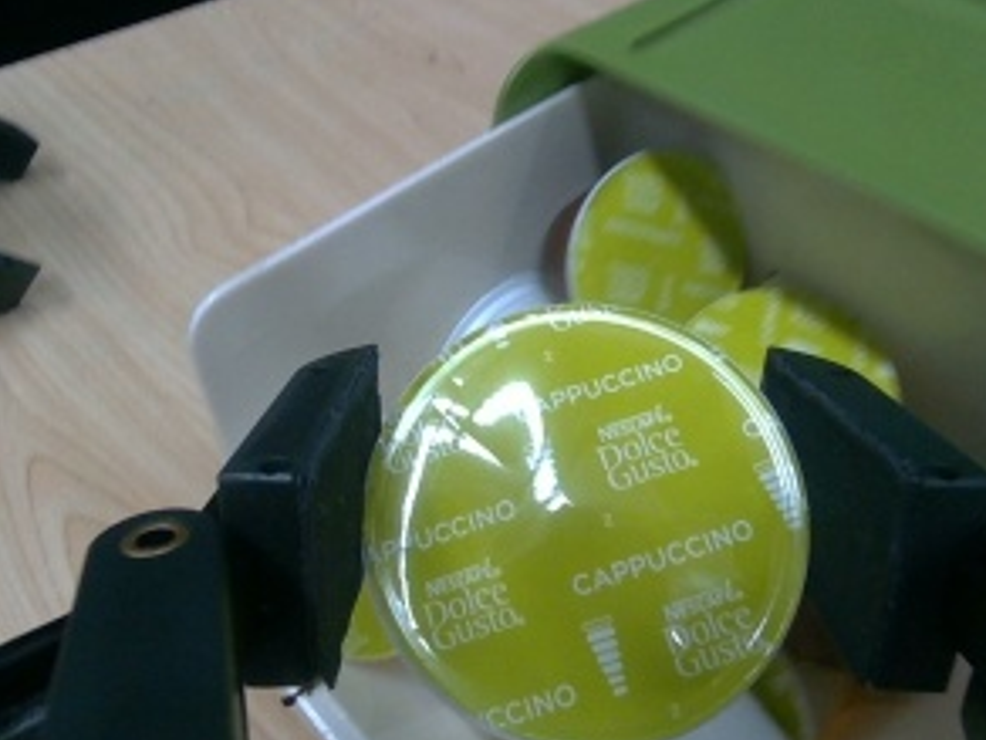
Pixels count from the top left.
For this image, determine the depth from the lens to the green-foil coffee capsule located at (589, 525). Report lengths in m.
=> 0.073
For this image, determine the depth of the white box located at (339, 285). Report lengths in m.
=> 0.155
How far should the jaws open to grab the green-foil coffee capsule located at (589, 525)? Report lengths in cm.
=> 4.4
